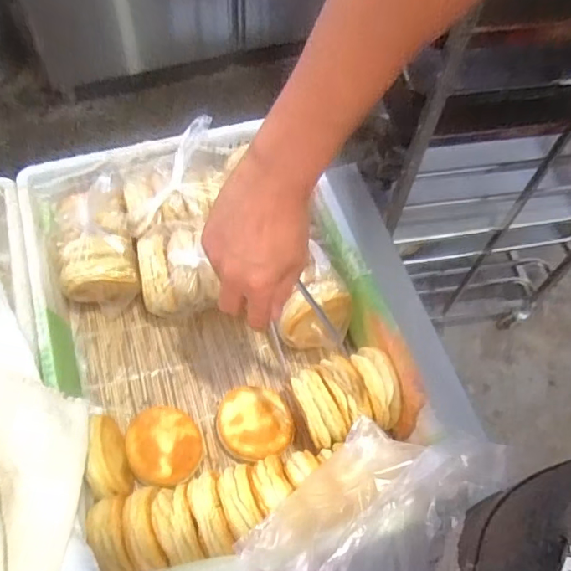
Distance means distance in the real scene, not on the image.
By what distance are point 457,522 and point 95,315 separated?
541 millimetres

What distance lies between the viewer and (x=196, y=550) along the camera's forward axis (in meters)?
0.474

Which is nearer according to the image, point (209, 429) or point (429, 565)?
point (429, 565)

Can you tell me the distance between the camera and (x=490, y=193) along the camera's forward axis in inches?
50.13

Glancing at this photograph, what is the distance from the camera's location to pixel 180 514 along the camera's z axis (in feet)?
1.596

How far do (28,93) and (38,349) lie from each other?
1994 millimetres

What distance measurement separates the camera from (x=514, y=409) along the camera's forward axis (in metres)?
1.566

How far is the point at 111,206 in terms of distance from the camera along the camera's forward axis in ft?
2.392

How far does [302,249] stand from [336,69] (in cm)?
13.9

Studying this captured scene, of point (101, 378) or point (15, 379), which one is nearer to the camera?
point (15, 379)

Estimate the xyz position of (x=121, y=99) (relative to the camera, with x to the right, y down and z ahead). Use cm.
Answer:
(-70.3, -76.1, 230.3)

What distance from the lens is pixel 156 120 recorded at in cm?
244.3

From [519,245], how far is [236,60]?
1.525 metres

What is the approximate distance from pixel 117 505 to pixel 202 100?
223.9 centimetres

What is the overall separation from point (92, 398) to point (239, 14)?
7.510 feet

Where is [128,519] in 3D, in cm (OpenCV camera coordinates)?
(-16.7, 24.9, 49.1)

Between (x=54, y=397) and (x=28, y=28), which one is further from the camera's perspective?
(x=28, y=28)

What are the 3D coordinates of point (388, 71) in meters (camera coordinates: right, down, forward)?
(0.070, -0.143, 0.392)

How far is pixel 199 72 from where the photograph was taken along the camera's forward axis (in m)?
2.376

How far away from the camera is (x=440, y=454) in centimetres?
42.6

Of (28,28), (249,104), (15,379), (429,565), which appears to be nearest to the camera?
(429,565)

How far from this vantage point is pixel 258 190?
1.426 ft

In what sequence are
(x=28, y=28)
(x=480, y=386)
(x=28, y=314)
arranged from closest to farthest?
(x=28, y=314) < (x=480, y=386) < (x=28, y=28)
